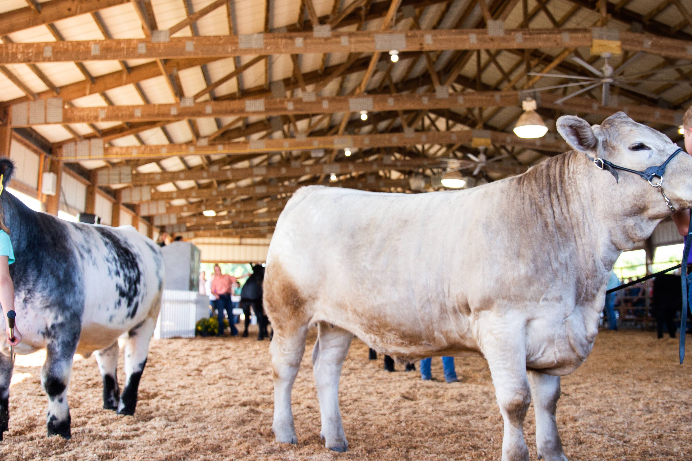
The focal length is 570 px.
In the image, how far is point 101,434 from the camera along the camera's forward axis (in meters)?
3.20

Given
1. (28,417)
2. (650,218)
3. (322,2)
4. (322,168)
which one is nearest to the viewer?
(650,218)

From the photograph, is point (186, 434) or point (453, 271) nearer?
point (453, 271)

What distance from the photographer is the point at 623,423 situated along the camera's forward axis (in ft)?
11.9

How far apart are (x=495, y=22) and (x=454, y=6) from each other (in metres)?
4.55

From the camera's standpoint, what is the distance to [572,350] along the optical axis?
2.40 meters

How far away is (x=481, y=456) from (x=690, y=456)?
1024 mm

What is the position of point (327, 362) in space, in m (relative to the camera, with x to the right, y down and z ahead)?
(-0.11, 0.77, 3.27)

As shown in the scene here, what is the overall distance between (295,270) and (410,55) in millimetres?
12858

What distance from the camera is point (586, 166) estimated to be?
100 inches

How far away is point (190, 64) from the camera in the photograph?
11.9 meters

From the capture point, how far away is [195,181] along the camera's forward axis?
21.3 m

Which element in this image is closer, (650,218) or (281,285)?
(650,218)

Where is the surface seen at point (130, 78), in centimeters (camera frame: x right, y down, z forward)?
(-451, -318, 1193)

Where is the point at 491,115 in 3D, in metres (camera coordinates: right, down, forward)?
(5.04, -3.96, 19.80)

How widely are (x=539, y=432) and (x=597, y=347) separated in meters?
7.95

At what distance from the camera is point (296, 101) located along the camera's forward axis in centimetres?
1266

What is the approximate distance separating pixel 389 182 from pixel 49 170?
14.3 metres

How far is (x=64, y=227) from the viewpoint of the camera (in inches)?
137

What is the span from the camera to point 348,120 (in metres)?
20.3

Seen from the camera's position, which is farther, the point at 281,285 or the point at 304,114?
the point at 304,114

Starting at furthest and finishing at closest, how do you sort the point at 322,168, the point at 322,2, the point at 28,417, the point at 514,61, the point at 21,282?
the point at 322,168 > the point at 514,61 > the point at 322,2 > the point at 28,417 > the point at 21,282

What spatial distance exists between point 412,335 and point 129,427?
1900mm
